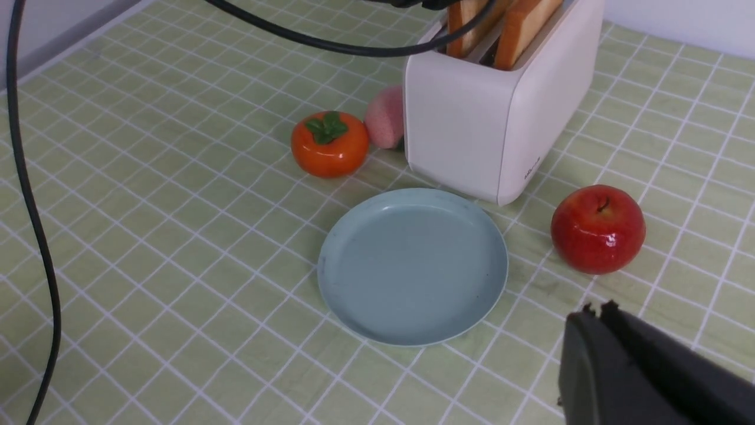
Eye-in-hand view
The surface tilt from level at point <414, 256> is 2°.
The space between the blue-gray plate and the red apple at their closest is 1.7 inches.
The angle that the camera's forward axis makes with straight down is 41°.
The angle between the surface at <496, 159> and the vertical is 0°.
